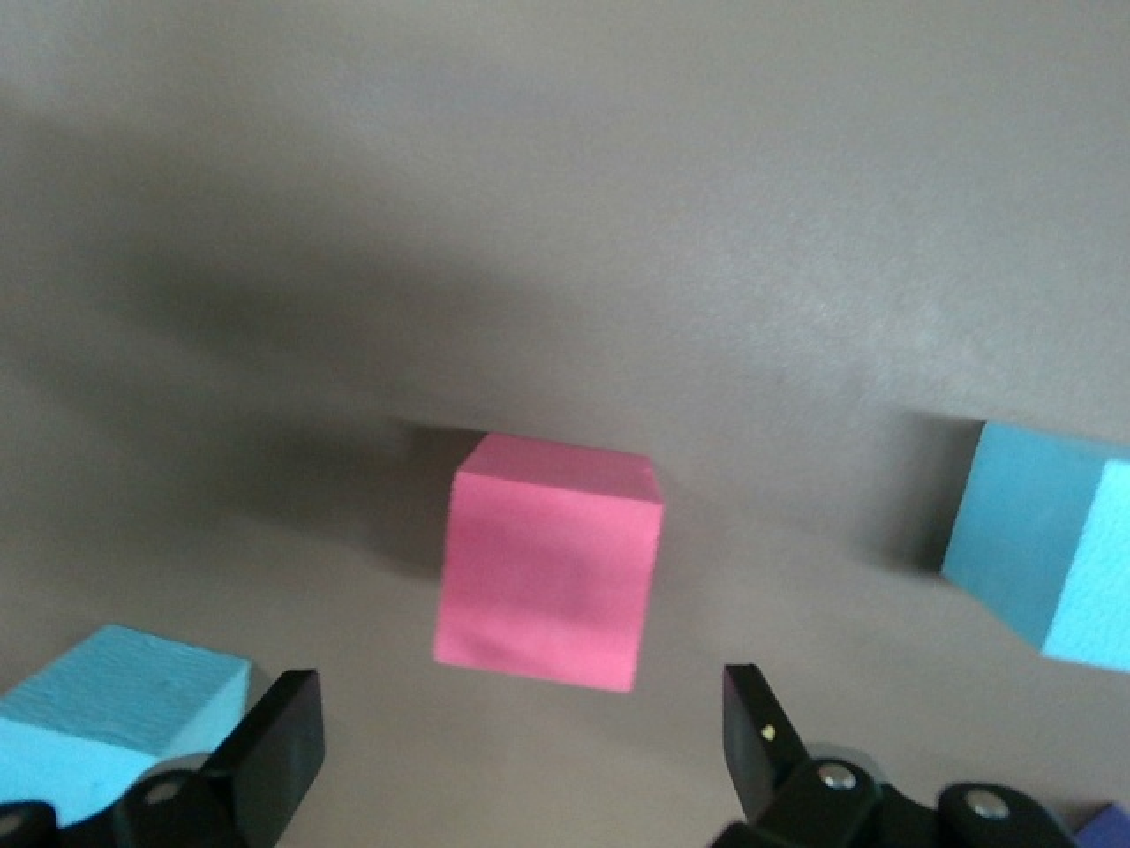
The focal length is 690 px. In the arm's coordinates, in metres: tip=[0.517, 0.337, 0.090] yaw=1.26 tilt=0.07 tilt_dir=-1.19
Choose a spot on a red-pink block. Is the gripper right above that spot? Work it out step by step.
Red-pink block: pixel (549, 562)
Spot straight below the gripper: (538, 610)
Gap right in the image ~ 0.004 m
Gap up in the image ~ 0.015 m
Image right, in the arm's axes = (cos(yaw), sin(yaw)) = (cos(1.26), sin(1.26)) = (0.306, 0.952)
Image up, in the arm's axes = (-sin(yaw), cos(yaw)) = (-0.952, 0.306)
Move = gap right * image right + gap up * image up = 0.004 * (0.306, 0.952) + 0.015 * (-0.952, 0.306) = (-0.013, 0.008) m
New position = tip + move = (0.517, 0.337) + (-0.013, 0.008) = (0.504, 0.345) m
Length of the move = sqrt((-0.013)**2 + 0.008**2) = 0.015 m
Lined up (within 0.02 m)? 0.015 < 0.02, so yes
